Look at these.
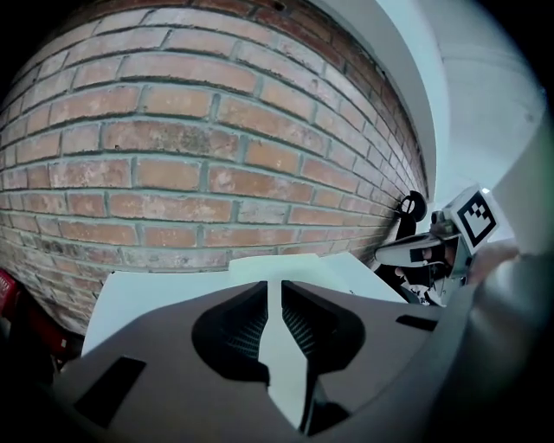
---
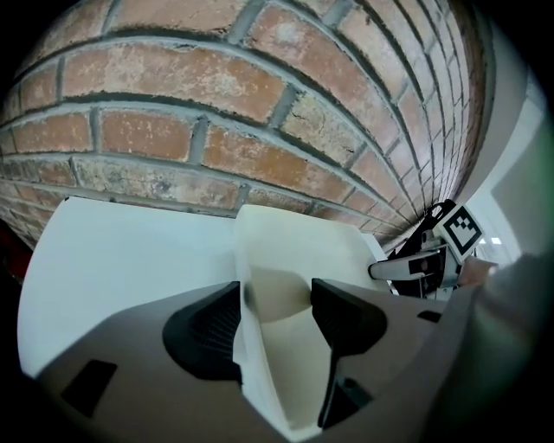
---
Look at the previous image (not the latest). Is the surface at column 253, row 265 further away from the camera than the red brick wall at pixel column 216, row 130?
Yes
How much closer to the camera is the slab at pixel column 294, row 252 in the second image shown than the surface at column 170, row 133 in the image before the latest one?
3.8 cm
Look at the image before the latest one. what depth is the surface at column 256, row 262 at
Roughly 32.8 cm
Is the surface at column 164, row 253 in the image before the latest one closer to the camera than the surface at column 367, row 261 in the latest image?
No
